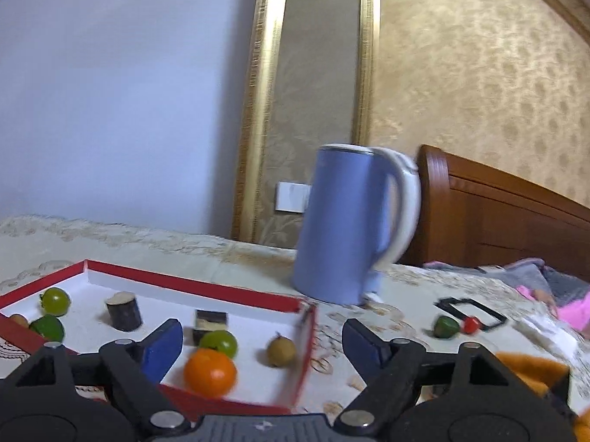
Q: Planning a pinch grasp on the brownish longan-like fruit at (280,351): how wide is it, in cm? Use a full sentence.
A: The brownish longan-like fruit at (280,351) is approximately 2.9 centimetres in width.
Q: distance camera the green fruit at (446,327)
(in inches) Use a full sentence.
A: The green fruit at (446,327) has a depth from the camera of 13.9 inches.
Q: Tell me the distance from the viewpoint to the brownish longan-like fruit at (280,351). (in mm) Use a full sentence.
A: The depth of the brownish longan-like fruit at (280,351) is 281 millimetres.
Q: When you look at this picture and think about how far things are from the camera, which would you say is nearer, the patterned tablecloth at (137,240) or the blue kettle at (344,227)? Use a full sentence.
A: The nearer to the camera, of the patterned tablecloth at (137,240) and the blue kettle at (344,227), is the blue kettle.
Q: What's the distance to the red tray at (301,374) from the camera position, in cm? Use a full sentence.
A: From where the picture was taken, the red tray at (301,374) is about 24.3 centimetres away.
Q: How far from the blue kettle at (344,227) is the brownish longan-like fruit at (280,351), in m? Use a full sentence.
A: The distance from the brownish longan-like fruit at (280,351) to the blue kettle at (344,227) is 0.222 metres.
